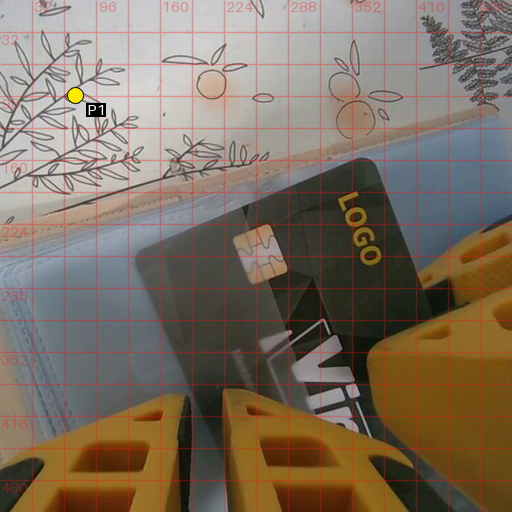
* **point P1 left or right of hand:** left
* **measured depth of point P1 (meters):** 0.104
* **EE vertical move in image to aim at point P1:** up
